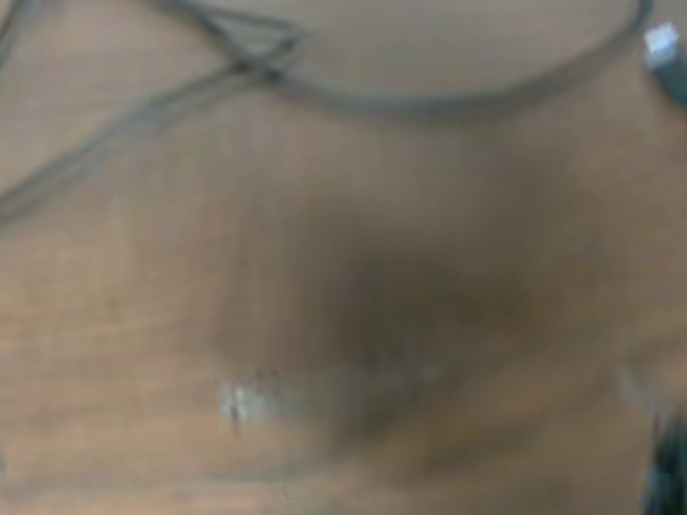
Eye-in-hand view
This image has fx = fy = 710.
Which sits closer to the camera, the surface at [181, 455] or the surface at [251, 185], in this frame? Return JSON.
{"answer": "surface at [181, 455]"}
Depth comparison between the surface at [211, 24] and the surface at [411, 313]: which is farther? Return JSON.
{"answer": "surface at [211, 24]"}
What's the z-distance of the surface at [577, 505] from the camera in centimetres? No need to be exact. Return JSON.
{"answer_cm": 24}
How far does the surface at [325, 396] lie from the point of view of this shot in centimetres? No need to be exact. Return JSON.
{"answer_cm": 26}
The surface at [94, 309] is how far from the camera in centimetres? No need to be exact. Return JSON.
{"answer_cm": 28}
